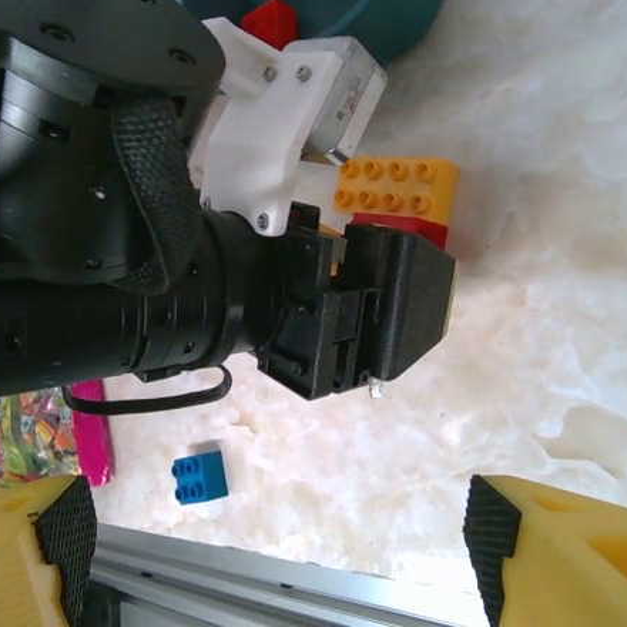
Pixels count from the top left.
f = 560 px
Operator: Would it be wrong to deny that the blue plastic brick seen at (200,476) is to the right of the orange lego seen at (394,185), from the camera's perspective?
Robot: no
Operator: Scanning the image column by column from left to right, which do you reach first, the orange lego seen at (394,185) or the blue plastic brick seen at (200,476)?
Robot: the blue plastic brick
